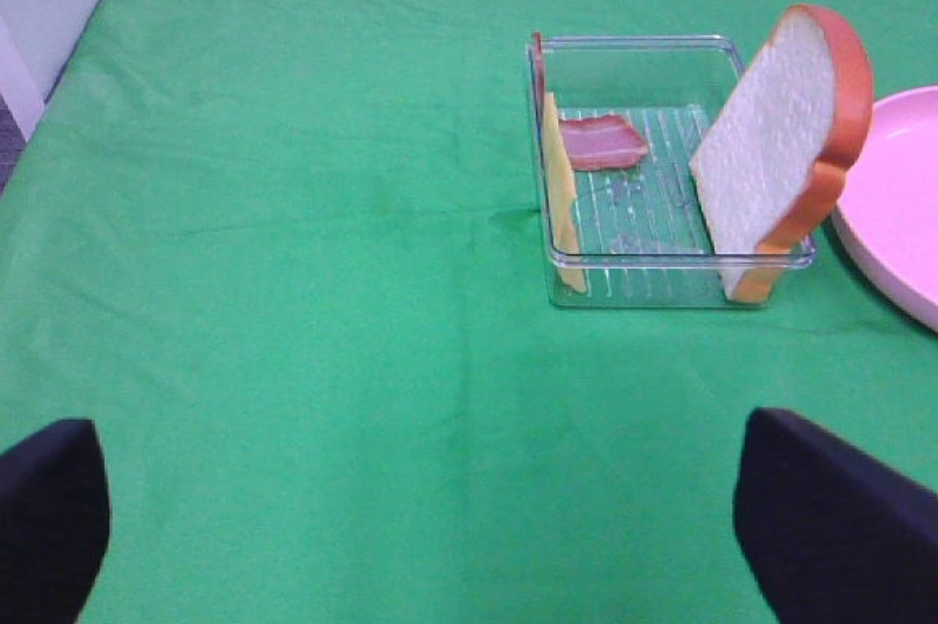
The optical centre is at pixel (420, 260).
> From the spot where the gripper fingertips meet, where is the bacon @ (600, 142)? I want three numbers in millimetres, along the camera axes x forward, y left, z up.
(397, -118, 109)
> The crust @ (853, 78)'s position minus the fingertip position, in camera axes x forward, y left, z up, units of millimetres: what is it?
(238, -194, 113)
